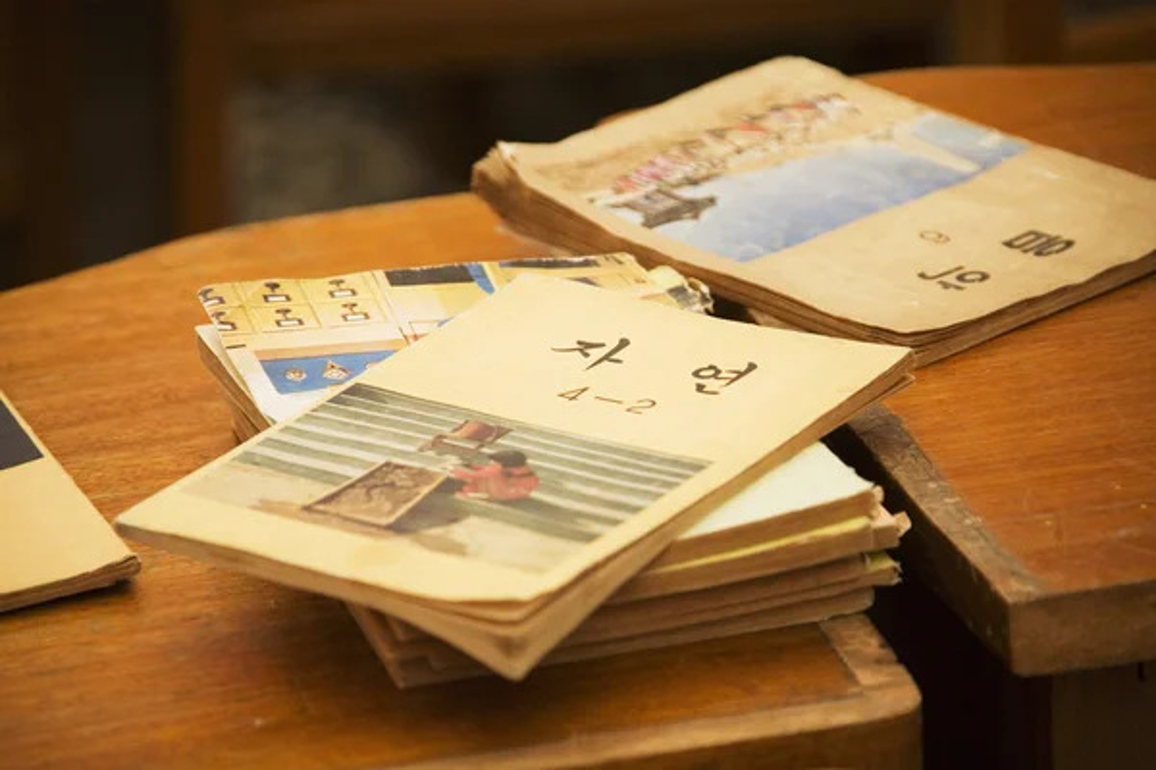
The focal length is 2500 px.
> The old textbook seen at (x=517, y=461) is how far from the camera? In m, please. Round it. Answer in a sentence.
Relative to the camera, the old textbook seen at (x=517, y=461) sits at a depth of 0.71 m.
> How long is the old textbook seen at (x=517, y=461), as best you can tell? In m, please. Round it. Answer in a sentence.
The estimated length of the old textbook seen at (x=517, y=461) is 0.23 m.
